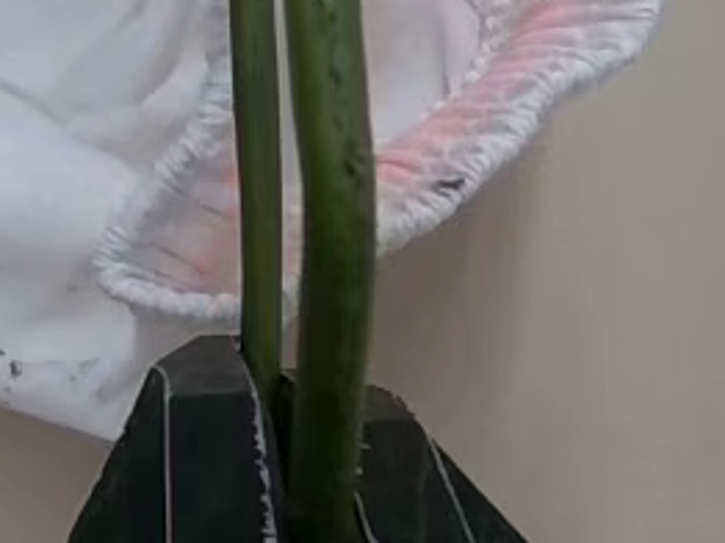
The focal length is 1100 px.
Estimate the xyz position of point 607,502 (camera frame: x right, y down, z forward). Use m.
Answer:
(0.039, 0.037, 0.183)

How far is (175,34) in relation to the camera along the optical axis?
16.4cm

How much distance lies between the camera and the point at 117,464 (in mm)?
70

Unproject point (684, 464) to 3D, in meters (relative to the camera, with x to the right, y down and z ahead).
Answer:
(0.052, 0.031, 0.187)

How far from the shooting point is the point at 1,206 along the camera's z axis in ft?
0.460

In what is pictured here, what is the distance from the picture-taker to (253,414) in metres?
0.074

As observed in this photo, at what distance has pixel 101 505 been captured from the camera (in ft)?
0.219

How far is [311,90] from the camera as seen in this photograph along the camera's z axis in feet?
0.210

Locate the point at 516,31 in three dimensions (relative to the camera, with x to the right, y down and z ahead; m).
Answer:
(0.017, -0.028, 0.133)

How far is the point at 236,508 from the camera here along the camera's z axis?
65 millimetres

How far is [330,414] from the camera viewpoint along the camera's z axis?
0.220 ft

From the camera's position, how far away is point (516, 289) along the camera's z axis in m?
0.185
